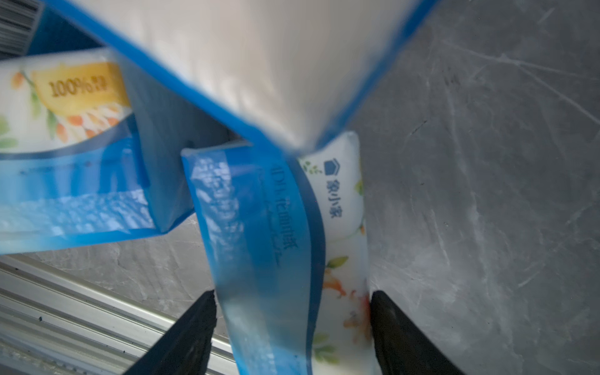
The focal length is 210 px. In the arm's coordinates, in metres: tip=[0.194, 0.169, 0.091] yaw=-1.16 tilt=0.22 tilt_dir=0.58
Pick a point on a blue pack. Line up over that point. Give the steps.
Blue pack: at (97, 130)
Spot straight below the gripper: (295, 303)
Gap right in the picture ≈ -0.069 m
Gap up in the picture ≈ 0.070 m
Picture right, in the arm's axes = (cos(yaw), sin(yaw)) = (cos(-1.16), sin(-1.16)) = (0.399, -0.917)
Picture up, in the arm's axes = (-sin(yaw), cos(yaw)) = (0.917, 0.399)
Move = gap right × picture right + gap up × picture up = -0.069 × (0.399, -0.917) + 0.070 × (0.917, 0.399) = (0.037, 0.091) m
New position = tip + move = (0.194, 0.169) + (0.037, 0.091) = (0.231, 0.260) m
Length of the move = √(0.037² + 0.091²) = 0.098 m
Lined up before the move (within 0.02 m)? 0.098 ≥ 0.02, so no
